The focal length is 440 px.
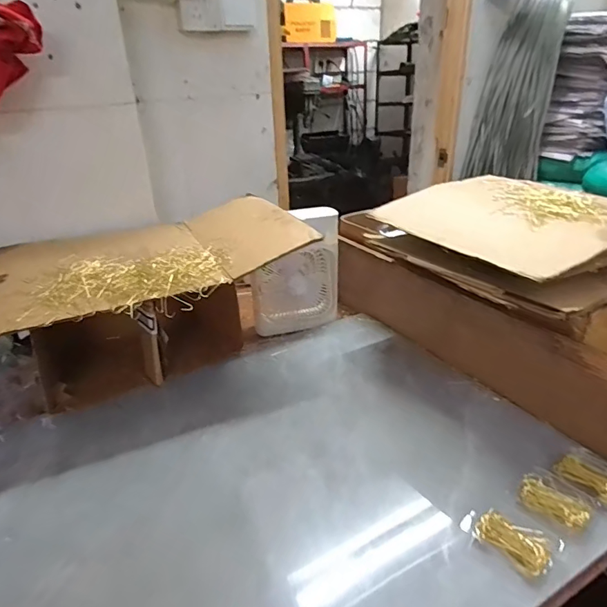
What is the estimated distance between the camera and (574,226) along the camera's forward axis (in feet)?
2.20

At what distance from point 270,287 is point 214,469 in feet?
1.46

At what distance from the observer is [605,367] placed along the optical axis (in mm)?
596

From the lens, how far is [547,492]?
55.4 centimetres

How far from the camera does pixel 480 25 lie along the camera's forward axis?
149.0 centimetres

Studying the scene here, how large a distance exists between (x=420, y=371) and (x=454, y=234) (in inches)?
10.26

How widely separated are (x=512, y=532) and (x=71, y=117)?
1024 millimetres

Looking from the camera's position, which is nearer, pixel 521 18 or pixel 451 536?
pixel 451 536

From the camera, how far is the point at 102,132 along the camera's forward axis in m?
0.94

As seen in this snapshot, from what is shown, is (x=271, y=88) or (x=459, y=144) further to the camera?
(x=459, y=144)

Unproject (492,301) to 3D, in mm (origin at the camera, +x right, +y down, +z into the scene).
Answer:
(249, -2, 600)

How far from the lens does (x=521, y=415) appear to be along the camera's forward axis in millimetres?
707

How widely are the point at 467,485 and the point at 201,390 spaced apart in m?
0.45

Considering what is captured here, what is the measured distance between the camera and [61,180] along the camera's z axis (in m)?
0.93

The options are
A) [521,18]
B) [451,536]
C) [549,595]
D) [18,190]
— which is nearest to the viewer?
[549,595]

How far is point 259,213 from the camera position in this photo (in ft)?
3.01

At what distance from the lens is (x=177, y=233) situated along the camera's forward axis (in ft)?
3.12

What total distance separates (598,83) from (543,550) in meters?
1.51

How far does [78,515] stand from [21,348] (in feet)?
1.77

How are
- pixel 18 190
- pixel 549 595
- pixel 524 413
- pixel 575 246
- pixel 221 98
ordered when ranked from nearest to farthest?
1. pixel 549 595
2. pixel 575 246
3. pixel 524 413
4. pixel 18 190
5. pixel 221 98

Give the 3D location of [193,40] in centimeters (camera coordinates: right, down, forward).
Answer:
(-26.0, -61.8, 104.6)

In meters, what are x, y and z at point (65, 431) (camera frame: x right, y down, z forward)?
(-0.400, 0.214, 0.716)

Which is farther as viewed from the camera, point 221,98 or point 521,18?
point 521,18
